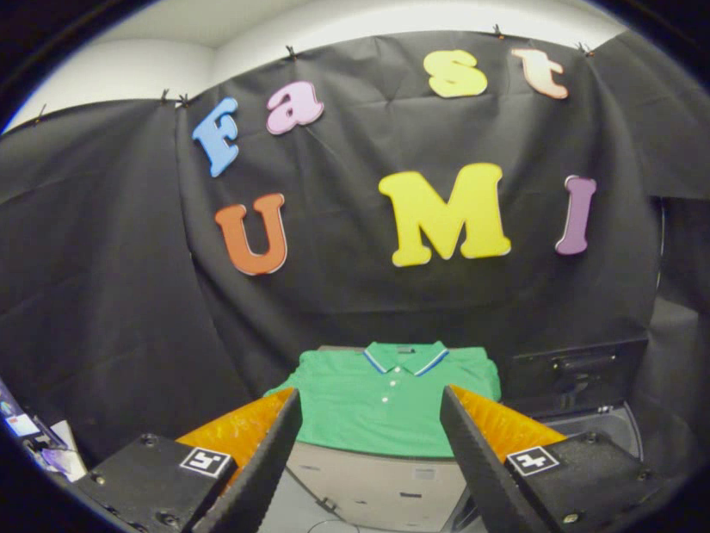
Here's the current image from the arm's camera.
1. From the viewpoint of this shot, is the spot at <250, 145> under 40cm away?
No
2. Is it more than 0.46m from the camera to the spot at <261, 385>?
Yes
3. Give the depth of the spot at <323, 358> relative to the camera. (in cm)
55.6cm
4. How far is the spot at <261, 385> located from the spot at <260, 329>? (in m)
0.371m
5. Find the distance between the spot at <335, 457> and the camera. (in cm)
29.9cm
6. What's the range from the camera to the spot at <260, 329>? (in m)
1.044m
